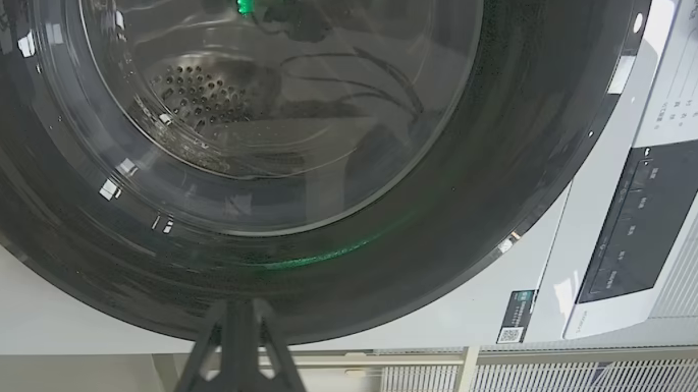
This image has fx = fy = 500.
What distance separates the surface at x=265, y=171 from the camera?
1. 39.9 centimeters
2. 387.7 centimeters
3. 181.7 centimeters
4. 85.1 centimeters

1. 39.9 centimeters

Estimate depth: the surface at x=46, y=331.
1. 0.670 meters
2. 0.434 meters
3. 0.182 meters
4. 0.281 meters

2. 0.434 meters

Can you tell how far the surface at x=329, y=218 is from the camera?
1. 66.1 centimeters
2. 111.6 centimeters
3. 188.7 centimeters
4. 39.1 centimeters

4. 39.1 centimeters

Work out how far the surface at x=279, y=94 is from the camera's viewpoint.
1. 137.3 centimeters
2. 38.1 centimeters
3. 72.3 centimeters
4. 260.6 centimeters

2. 38.1 centimeters

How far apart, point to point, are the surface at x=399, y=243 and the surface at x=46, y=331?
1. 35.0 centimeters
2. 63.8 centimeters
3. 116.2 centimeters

1. 35.0 centimeters

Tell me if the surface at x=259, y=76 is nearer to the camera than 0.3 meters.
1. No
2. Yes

1. No

